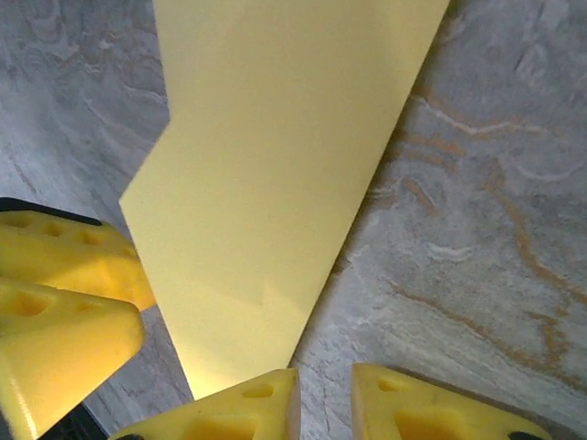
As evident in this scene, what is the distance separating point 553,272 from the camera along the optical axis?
2.44 inches

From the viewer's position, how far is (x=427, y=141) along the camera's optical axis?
2.84 inches

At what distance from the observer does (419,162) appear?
0.244 feet

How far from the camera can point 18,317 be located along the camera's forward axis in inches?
4.56

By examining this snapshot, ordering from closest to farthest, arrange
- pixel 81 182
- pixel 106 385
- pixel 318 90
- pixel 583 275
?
pixel 583 275 → pixel 318 90 → pixel 81 182 → pixel 106 385

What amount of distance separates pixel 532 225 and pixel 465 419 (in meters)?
0.032

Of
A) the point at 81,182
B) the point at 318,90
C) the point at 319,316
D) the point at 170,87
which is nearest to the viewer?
the point at 318,90

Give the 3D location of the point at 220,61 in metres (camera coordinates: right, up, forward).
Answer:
(-0.017, 0.037, 0.103)

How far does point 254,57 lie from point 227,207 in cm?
3.8

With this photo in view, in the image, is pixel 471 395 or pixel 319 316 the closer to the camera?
pixel 471 395

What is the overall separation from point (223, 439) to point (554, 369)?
0.055 meters

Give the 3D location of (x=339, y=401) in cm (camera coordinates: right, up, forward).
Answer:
(1.2, -4.6, 11.0)

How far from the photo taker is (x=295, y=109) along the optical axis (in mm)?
89

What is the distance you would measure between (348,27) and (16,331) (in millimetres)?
104

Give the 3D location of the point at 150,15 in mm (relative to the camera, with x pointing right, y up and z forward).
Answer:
(-41, 59, 129)

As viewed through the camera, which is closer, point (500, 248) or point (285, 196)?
point (500, 248)

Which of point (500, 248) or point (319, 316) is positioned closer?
point (500, 248)

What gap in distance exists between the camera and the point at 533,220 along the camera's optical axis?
0.062 metres

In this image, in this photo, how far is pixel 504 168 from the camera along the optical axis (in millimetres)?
64

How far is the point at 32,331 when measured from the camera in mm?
113

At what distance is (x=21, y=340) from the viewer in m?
0.111

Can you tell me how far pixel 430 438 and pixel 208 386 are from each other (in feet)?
0.326

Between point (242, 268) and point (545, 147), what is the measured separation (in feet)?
0.263
